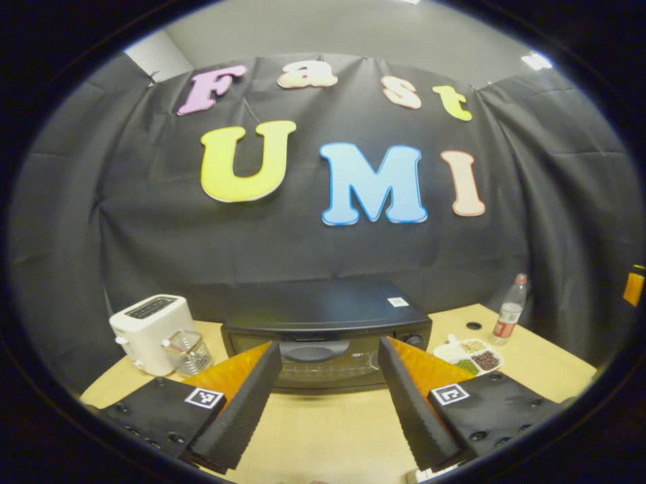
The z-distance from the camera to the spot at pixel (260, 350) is 12 centimeters.
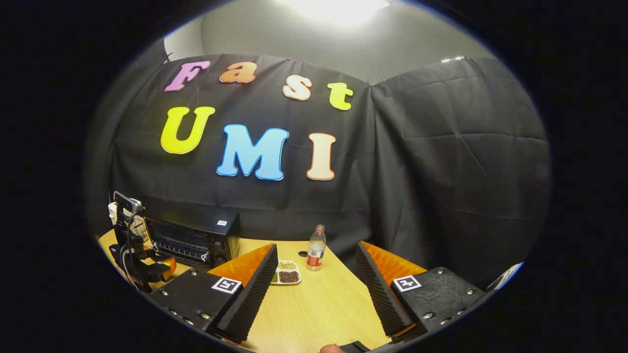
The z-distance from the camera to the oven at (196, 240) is 38 centimeters.
